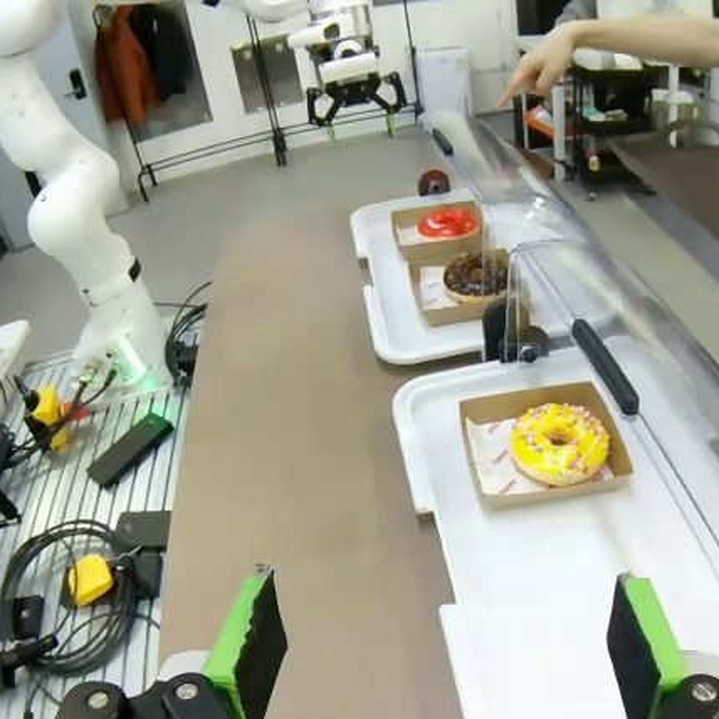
<question>Looking at this photo, what's the depth of the donut located at (558, 440)? Don't use digits.</question>
<answer>fifty-seven centimetres</answer>
<question>Exceeds 5 centimetres in width: the donut located at (558, 440)?</question>
<answer>yes</answer>
<question>Am I right that the cardboard box located at (499, 407) is wider than 7 centimetres?</question>
<answer>yes</answer>
<question>I'd like to know the distance between the donut located at (558, 440) and the cardboard box located at (499, 407). Don't use digits.</question>
<answer>eight centimetres</answer>
